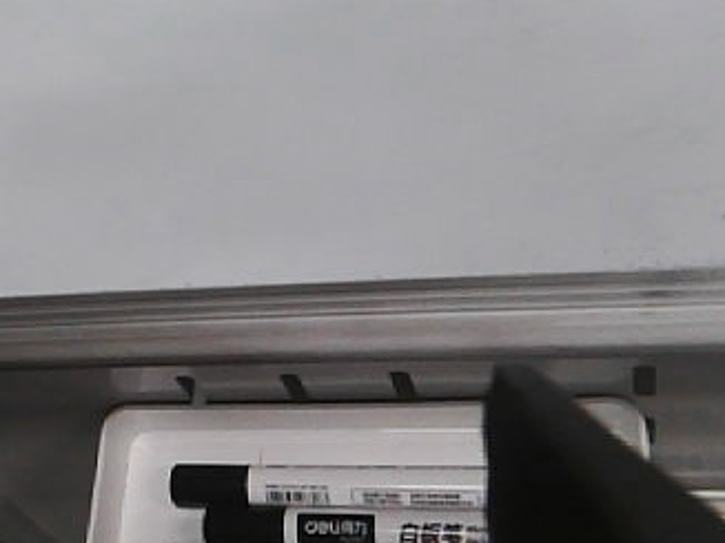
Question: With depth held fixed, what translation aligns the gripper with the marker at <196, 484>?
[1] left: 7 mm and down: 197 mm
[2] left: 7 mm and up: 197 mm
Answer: 1

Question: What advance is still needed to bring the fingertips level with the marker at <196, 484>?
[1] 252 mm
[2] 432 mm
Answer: 1

